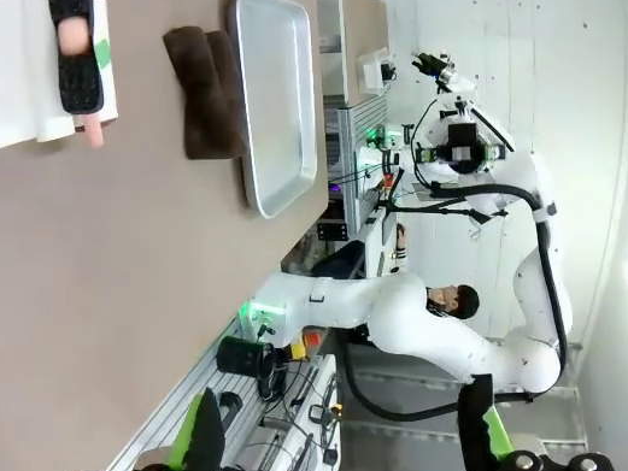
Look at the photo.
Input: Tell me the distance from the viewpoint to pixel column 581, row 443. In metres, please. Just the number.
Output: 2.70
Input: How far off is the cloth located at column 207, row 92 from whoever took this picture in metres? Just the number.
Output: 0.48
Input: Need the closer of pixel column 579, row 65 and pixel column 367, row 41 to the camera.
Output: pixel column 367, row 41
Input: Which is nearest the camera out of pixel column 496, row 330 and pixel column 588, row 88?
Output: pixel column 588, row 88
Input: Where along the depth axis is pixel column 393, row 278, counting from the camera in metres? Just the number.
Output: 0.96
